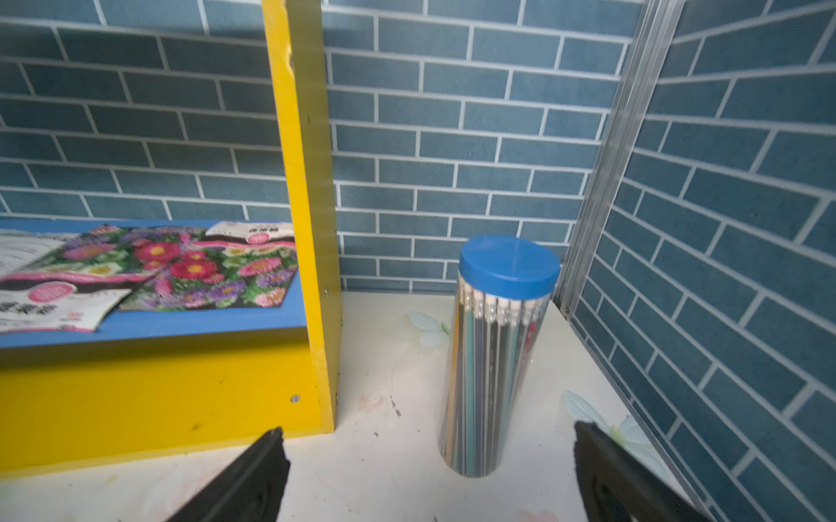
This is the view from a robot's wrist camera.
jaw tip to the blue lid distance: 125 millimeters
